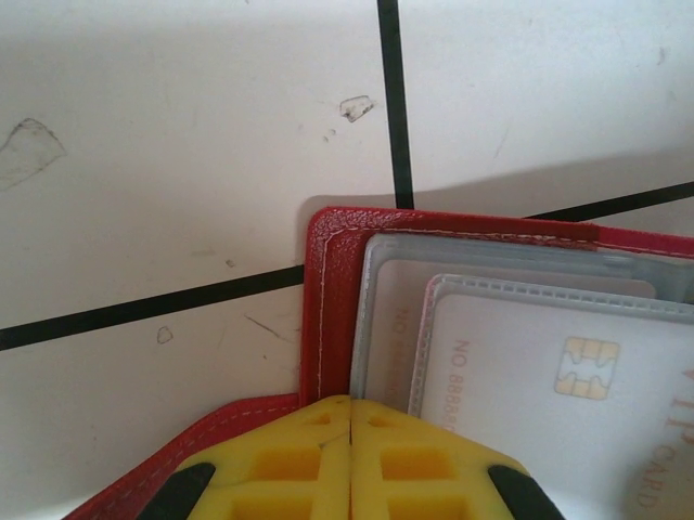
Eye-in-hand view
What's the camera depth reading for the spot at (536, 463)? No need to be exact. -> 82 millimetres.
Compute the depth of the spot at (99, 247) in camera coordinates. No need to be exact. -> 75 millimetres.
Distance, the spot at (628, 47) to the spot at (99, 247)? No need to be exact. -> 115 millimetres.
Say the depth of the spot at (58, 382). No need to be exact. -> 80 millimetres.
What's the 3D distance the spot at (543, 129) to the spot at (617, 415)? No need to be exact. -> 59 millimetres.
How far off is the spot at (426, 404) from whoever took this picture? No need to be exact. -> 83 millimetres.
